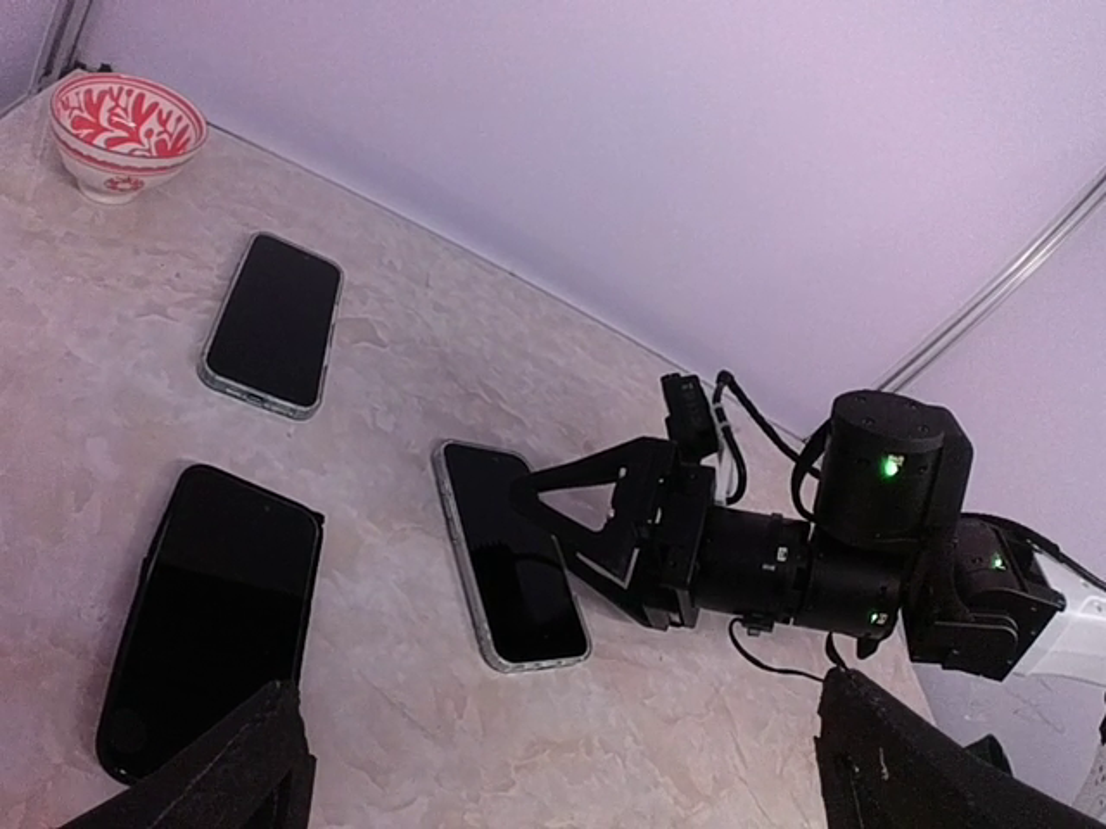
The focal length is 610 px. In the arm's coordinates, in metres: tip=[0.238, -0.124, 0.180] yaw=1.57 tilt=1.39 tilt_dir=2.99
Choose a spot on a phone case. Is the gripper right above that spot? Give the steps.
Phone case: pixel (213, 380)
Where the gripper would land: (273, 826)
Gap right in the picture ≈ -0.098 m
Gap up in the picture ≈ 0.201 m
Picture right, in the arm's axes = (cos(yaw), sin(yaw)) = (cos(1.57), sin(1.57)) = (0.001, 1.000)
Picture up, in the arm's axes = (-sin(yaw), cos(yaw)) = (-1.000, 0.001)
Move = gap right × picture right + gap up × picture up = -0.098 × (0.001, 1.000) + 0.201 × (-1.000, 0.001) = (-0.201, -0.098) m
Goal = tip + move = (0.238, -0.124) + (-0.201, -0.098) = (0.037, -0.222) m
Distance to move = √((-0.201)² + (-0.098)²) = 0.224 m
Lined up (within 0.02 m)? 0.224 ≥ 0.02, so no
